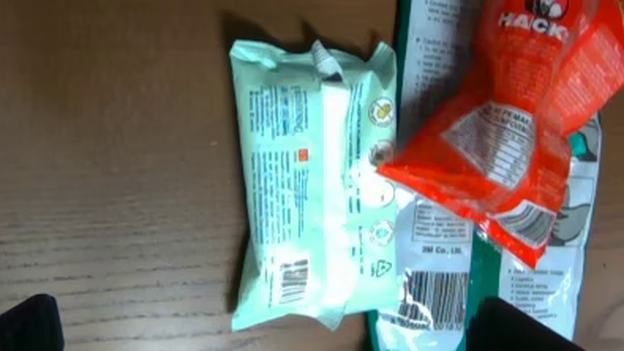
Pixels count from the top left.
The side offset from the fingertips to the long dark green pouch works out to 0.101 metres to the right.
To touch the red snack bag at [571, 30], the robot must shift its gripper 0.129 metres to the right, 0.021 metres up and 0.141 metres forward.
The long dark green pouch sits 0.264 metres from the camera.
